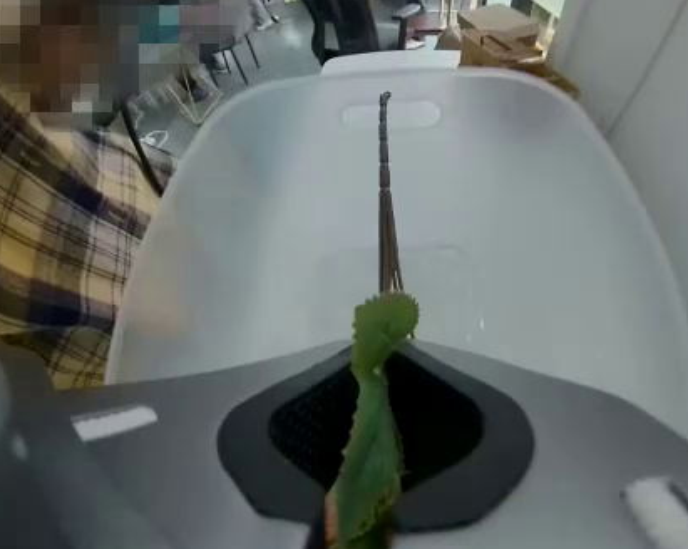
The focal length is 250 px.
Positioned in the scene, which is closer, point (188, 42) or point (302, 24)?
point (188, 42)

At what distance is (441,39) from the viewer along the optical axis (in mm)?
734

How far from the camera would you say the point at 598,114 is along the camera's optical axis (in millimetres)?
364

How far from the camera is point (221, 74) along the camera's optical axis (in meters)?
2.154

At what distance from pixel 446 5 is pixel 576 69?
153.8 cm

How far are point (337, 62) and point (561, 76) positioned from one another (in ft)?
1.892

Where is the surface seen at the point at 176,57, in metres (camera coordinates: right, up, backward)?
(-1.591, 1.774, -1.575)

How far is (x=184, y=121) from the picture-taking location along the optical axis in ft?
6.357

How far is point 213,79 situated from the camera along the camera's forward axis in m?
2.001

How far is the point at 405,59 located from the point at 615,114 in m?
0.577

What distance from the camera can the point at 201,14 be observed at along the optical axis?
130.2 centimetres

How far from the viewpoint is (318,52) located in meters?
1.147

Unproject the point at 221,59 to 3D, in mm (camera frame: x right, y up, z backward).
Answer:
(-1419, 2169, -2024)

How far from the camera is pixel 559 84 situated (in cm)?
30.3

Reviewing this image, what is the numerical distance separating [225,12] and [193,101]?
0.848 m
